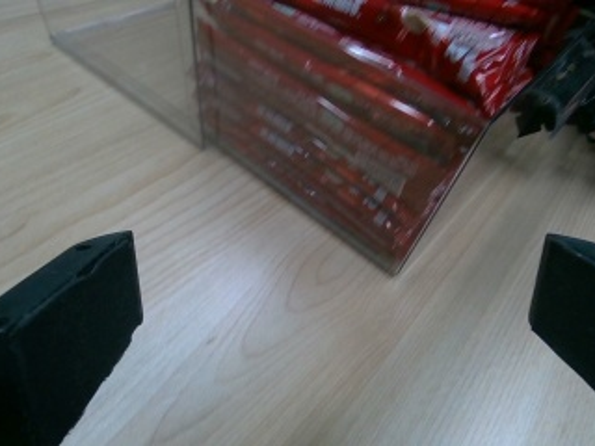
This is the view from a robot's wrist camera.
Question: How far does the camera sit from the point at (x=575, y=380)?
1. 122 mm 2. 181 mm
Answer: 2

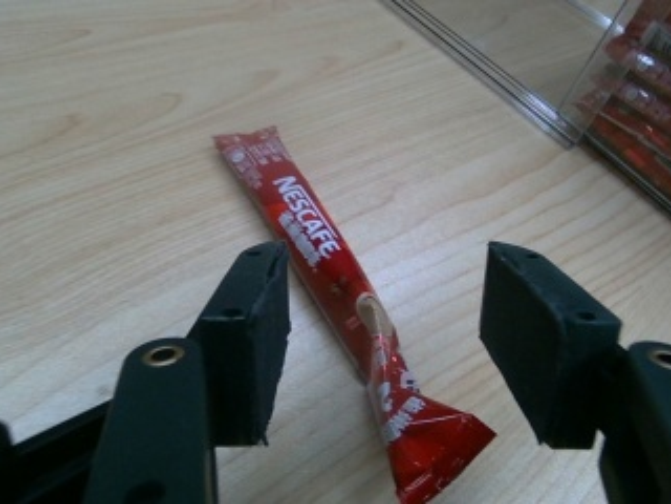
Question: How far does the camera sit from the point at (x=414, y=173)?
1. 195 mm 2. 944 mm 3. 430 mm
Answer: 1

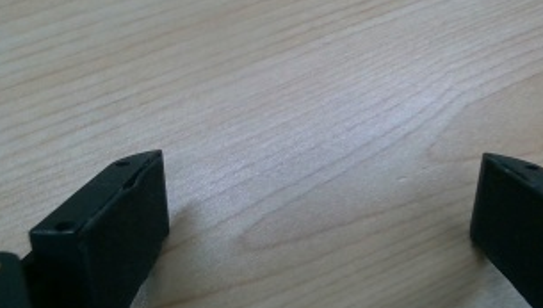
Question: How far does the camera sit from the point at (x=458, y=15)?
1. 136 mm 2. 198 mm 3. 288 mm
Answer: 1

